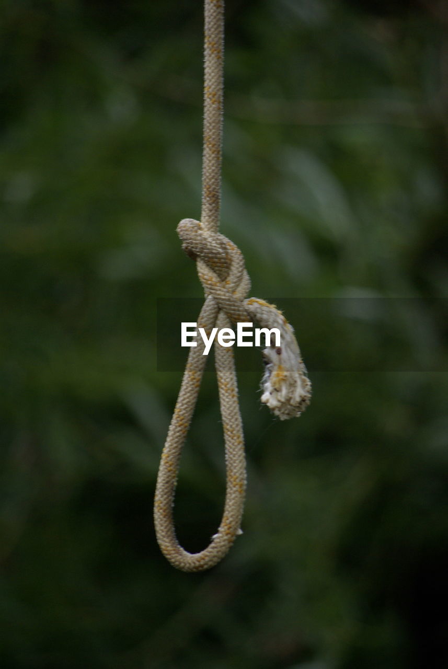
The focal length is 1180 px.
What is the maximum extent of the knot at (217, 267) in millimeters? It's about 65 mm long.
what depth is the knot at (217, 267) at
I need it in millimeters. About 645 mm from the camera.
